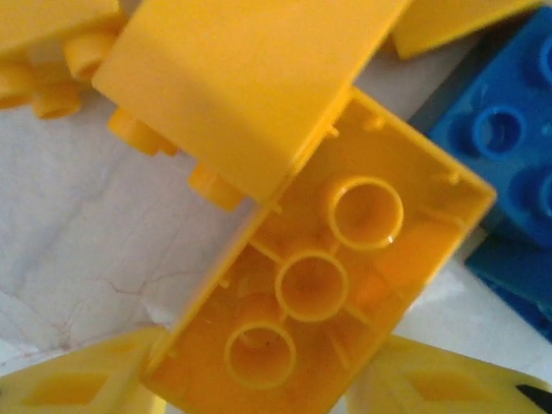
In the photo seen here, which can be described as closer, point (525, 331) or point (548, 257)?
point (548, 257)

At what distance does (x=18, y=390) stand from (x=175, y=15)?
63 mm

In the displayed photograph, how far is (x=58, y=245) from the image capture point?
3.53 inches

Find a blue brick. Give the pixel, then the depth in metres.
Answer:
(522, 154), 0.073 metres

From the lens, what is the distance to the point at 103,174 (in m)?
0.088

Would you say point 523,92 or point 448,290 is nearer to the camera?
point 523,92

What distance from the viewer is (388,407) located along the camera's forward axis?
2.55 inches

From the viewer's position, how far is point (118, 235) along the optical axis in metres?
0.090

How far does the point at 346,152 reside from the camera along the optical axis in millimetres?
70

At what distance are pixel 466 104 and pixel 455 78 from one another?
0.014 m

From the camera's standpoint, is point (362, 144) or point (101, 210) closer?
point (362, 144)

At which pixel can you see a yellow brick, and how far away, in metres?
[322, 302], 0.069 metres

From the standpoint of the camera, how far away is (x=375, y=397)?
0.234ft

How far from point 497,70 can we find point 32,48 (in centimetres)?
7.7

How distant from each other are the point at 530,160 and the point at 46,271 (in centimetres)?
10.3

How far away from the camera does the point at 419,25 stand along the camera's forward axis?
0.244 ft

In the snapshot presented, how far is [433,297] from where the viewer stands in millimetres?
95

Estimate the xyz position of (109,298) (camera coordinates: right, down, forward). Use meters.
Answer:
(-0.039, 0.021, 0.092)

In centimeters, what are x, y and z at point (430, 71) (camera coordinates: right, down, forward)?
(3.4, -3.0, 8.9)

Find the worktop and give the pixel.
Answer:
(44, 226)
